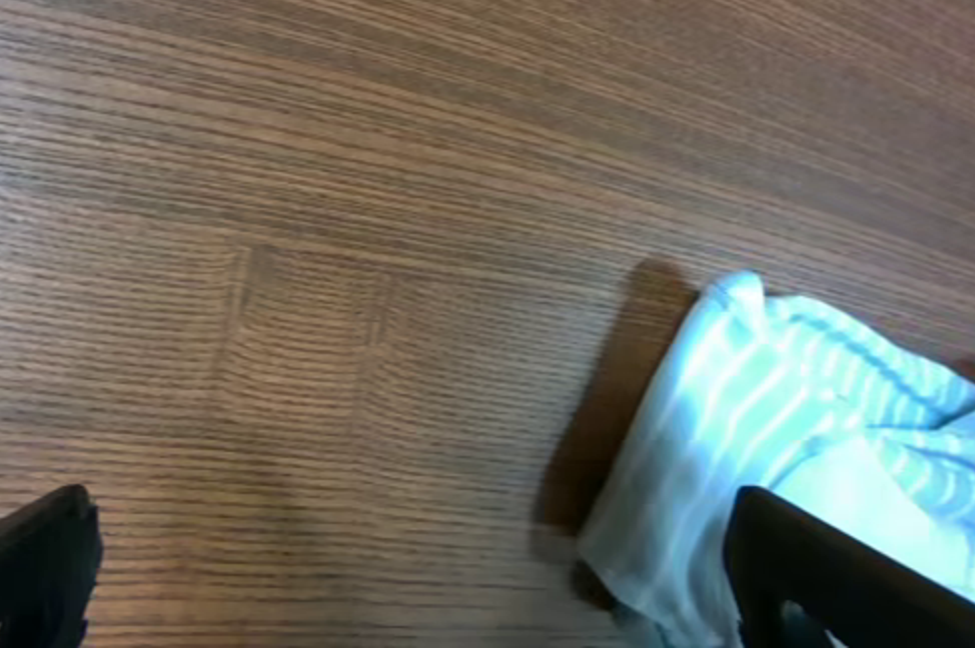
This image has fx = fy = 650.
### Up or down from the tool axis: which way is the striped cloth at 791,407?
It's down in the gripper's frame.

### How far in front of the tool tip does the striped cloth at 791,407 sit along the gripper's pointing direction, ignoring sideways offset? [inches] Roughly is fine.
3 inches from the fingertips.

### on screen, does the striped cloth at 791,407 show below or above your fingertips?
In the picture, the striped cloth at 791,407 is above the fingertips.

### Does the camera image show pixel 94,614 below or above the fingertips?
In the camera image, pixel 94,614 is below the fingertips.

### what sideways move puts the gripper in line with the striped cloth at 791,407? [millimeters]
From here, 105 millimeters to the right.

